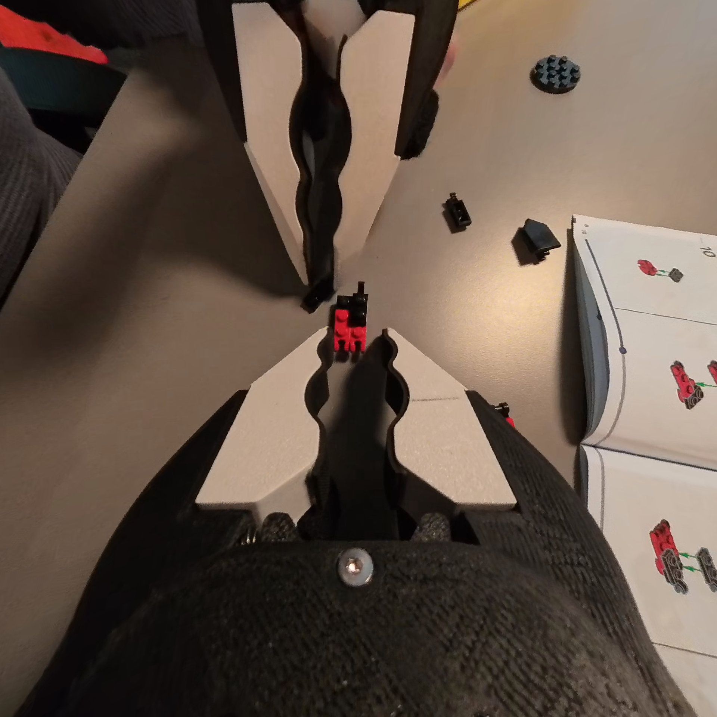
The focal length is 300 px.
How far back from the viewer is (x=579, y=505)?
63 millimetres

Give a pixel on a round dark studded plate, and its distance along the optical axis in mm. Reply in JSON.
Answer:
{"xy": [557, 74], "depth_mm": 211}

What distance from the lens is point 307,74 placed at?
4.53 inches

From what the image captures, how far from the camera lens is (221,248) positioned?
171mm

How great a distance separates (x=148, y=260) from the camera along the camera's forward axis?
0.550 ft

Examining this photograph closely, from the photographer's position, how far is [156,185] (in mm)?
183

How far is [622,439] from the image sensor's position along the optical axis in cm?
13.4

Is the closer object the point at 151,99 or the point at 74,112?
the point at 151,99

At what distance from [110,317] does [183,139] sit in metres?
0.127

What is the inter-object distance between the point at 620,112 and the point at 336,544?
1.014 feet

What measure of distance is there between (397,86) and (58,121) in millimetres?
499

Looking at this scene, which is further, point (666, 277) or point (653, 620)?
point (666, 277)

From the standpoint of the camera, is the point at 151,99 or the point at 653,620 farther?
the point at 151,99

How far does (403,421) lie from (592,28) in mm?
347

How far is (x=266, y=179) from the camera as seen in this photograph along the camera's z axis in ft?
0.428

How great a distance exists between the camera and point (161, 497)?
0.065 meters

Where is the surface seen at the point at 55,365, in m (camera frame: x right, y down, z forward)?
(-0.151, 0.004, 0.149)

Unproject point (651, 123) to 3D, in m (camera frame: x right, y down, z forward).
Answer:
(0.196, -0.157, 0.201)
